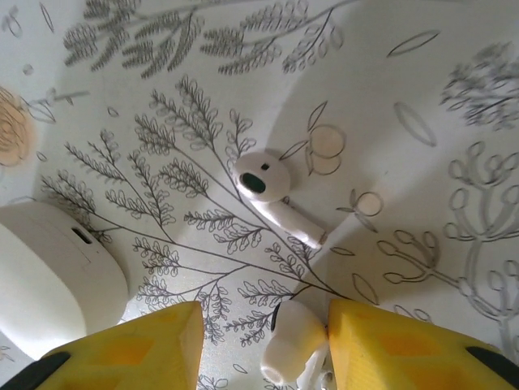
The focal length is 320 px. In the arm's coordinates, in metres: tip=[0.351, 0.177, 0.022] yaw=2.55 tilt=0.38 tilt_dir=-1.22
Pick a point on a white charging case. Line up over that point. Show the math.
White charging case: pixel (63, 288)
Spot straight below the gripper: (274, 299)
Offset right in the image ≈ -0.058 m
Offset up in the image ≈ 0.008 m
Image right, in the arm's axes = (cos(yaw), sin(yaw)) = (cos(2.55), sin(2.55)) = (-0.830, 0.558)
Image up, in the arm's axes = (-sin(yaw), cos(yaw)) = (-0.558, -0.830)
Move = offset right · image right + offset up · image up = -0.058 · (-0.830, 0.558) + 0.008 · (-0.558, -0.830) = (0.044, -0.039) m
New position = tip + move = (0.351, 0.177) + (0.044, -0.039) = (0.395, 0.138) m
Length of the move = √(0.044² + (-0.039)²) = 0.059 m
Lined up to begin with (within 0.02 m)? 0.059 ≥ 0.02, so no
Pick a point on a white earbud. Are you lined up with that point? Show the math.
White earbud: pixel (262, 178)
Spot straight below the gripper: (274, 299)
Offset right in the image ≈ 0.002 m
Offset up in the image ≈ 0.042 m
Image right, in the arm's axes = (cos(yaw), sin(yaw)) = (cos(2.55), sin(2.55)) = (-0.830, 0.558)
Image up, in the arm's axes = (-sin(yaw), cos(yaw)) = (-0.558, -0.830)
Move = offset right · image right + offset up · image up = 0.002 · (-0.830, 0.558) + 0.042 · (-0.558, -0.830) = (-0.025, -0.034) m
New position = tip + move = (0.351, 0.177) + (-0.025, -0.034) = (0.326, 0.143) m
Length of the move = √((-0.025)² + (-0.034)²) = 0.042 m
Lined up (within 0.02 m)? 0.042 ≥ 0.02, so no
